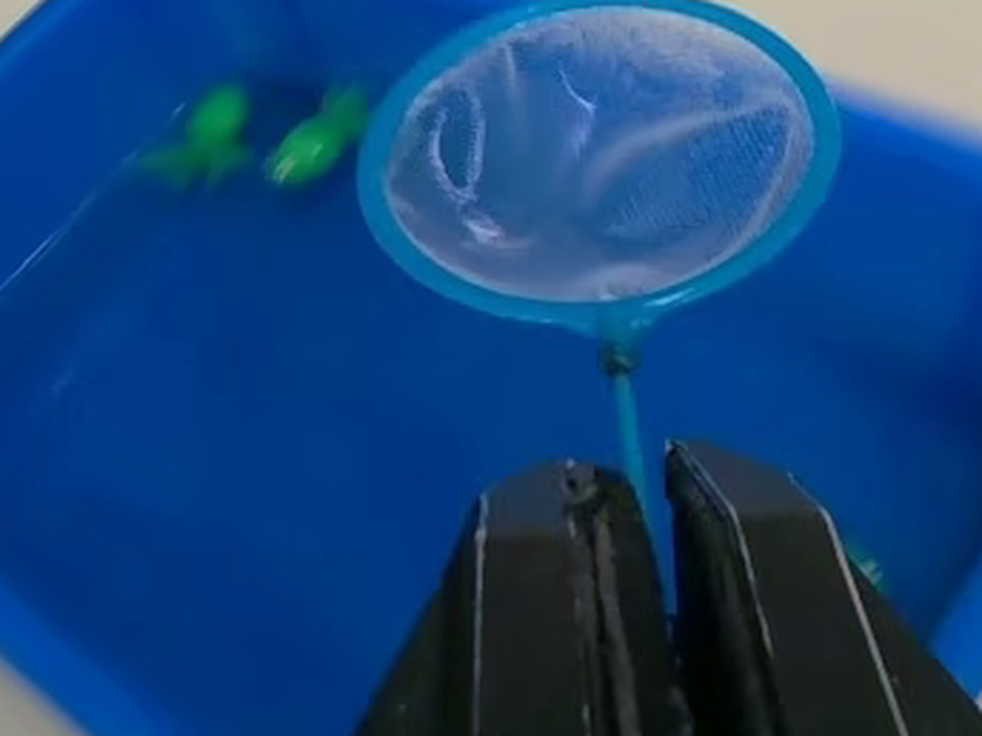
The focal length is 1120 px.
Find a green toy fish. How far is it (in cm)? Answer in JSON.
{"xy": [212, 149], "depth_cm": 35.2}
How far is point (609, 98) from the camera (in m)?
0.18
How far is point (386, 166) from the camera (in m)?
0.18
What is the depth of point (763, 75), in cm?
17.9
